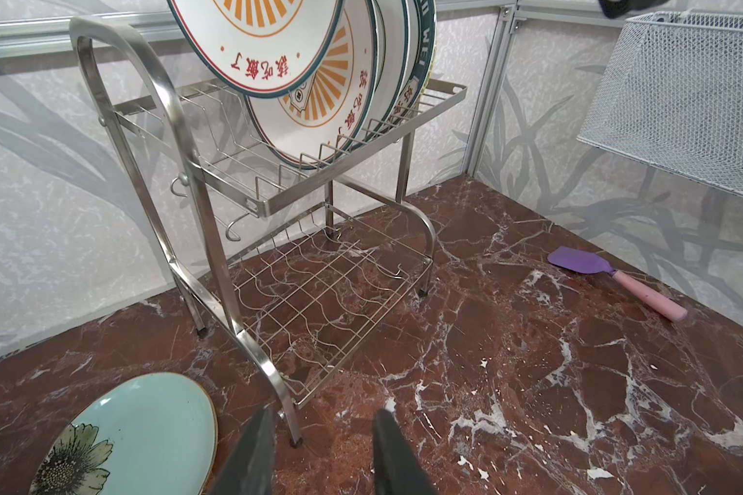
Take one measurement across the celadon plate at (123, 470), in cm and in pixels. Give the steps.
Actual span ≈ 19.7 cm
Edges: (48, 453), (213, 453)
Span in the image = 213 - 48 = 165 px
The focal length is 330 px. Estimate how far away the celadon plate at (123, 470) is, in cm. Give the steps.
Depth = focal length * actual span / span in the image = 330 * 19.7 / 165 = 39.4 cm
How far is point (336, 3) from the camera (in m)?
0.213
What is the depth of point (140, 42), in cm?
20.7
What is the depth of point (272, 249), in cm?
68.8
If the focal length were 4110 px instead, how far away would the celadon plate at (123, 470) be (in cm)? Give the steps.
Depth = focal length * actual span / span in the image = 4110 * 19.7 / 165 = 490.7 cm
